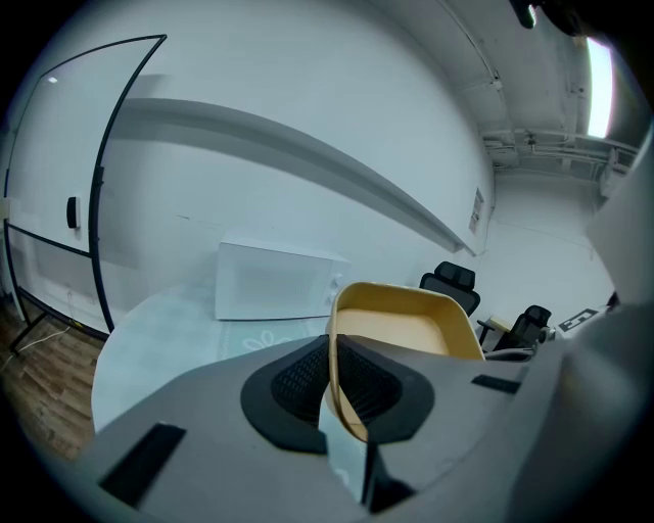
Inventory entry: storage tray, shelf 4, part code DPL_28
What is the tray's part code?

DPL_28

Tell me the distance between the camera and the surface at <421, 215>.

It's roughly 121.6 cm from the lens.

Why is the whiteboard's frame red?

The whiteboard's frame is black, not red.

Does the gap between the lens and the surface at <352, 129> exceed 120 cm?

No

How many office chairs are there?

two

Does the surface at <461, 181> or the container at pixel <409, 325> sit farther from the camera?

The surface at <461, 181> is the more distant one.

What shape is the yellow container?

rectangular with rounded corners

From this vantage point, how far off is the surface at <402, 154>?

I'd estimate 79.6 cm.

